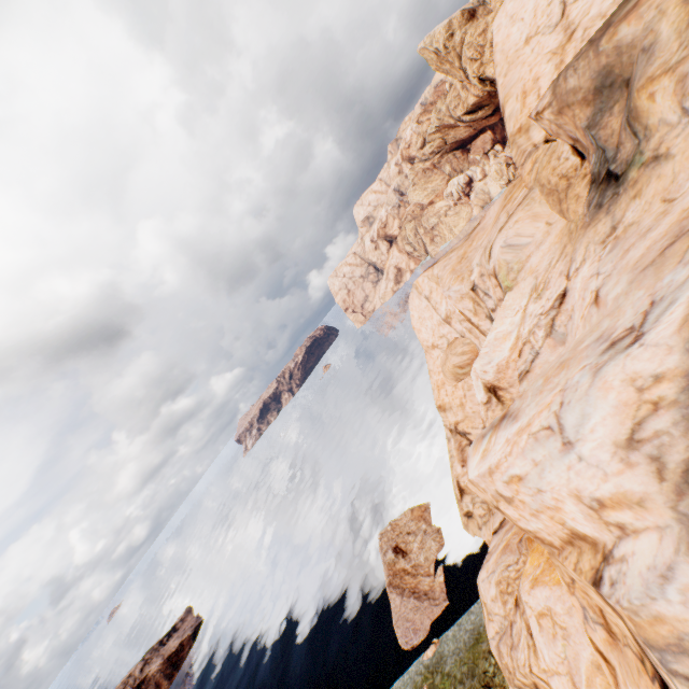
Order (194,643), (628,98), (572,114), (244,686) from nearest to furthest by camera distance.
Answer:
(628,98)
(572,114)
(244,686)
(194,643)

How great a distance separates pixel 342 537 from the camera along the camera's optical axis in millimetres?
53719

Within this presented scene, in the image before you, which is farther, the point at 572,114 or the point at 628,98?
the point at 572,114

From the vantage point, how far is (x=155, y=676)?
7350cm

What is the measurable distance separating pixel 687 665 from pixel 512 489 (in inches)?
141

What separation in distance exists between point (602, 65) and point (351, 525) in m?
57.2

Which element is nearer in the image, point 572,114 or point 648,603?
point 648,603

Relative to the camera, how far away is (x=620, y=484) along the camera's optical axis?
18.2ft

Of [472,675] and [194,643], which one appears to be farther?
[194,643]

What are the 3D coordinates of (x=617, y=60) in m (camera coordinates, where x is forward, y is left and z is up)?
(11.16, -8.84, 9.19)

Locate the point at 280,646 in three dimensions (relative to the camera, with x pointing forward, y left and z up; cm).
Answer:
(4850, 902, -4251)

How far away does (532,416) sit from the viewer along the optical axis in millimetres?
7977

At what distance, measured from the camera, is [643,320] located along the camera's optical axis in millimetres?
6355

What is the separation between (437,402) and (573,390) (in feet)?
104

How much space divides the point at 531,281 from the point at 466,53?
91.2 metres

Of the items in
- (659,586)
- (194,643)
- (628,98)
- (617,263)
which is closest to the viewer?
(659,586)

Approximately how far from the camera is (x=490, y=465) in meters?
8.69

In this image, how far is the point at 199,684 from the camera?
61.8 meters

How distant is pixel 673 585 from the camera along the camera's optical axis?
185 inches

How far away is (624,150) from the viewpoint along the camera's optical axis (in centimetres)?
1116

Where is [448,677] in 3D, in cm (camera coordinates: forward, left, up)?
(2539, -766, -2456)

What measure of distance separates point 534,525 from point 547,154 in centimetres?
1662

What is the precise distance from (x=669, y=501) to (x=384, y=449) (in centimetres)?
5906
